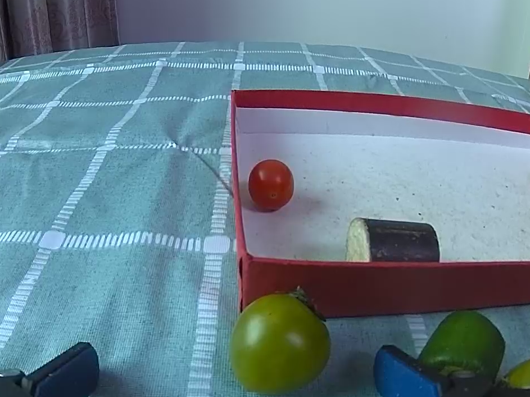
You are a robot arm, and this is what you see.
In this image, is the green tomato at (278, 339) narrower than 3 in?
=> yes
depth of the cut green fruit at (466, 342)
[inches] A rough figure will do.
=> Roughly 5 in from the viewpoint.
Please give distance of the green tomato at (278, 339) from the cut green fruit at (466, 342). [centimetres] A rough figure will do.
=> It comes to 6 cm.
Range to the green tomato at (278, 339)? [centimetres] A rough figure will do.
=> It's roughly 13 cm from the lens.
